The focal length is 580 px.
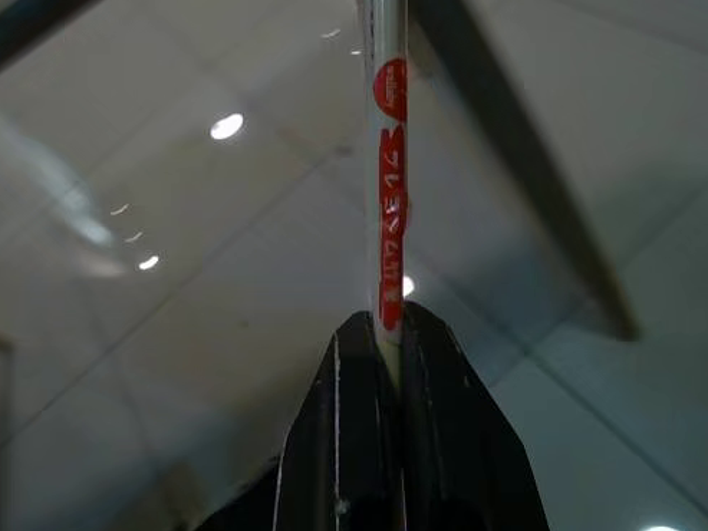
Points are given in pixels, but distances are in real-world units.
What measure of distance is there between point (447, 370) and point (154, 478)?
2.961 ft

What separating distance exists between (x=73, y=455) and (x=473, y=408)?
1.01 m

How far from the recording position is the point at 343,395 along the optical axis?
79 mm

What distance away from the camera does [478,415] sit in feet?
0.25

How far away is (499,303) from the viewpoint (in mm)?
845

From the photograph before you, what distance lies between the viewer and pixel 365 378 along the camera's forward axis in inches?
3.22

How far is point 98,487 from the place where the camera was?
894 millimetres

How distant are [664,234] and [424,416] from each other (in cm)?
89.8

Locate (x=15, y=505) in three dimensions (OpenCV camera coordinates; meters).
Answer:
(-0.536, 0.380, 0.919)

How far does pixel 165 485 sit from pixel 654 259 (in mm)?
787

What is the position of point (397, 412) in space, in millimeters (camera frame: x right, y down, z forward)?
(6, 21, 85)

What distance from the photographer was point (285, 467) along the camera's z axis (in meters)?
0.07

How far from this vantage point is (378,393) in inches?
3.15

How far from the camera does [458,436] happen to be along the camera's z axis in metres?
0.07

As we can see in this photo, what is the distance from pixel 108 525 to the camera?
863 millimetres

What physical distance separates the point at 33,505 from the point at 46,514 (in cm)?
3.0

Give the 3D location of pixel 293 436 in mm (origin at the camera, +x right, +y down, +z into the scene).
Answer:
(-8, 23, 78)
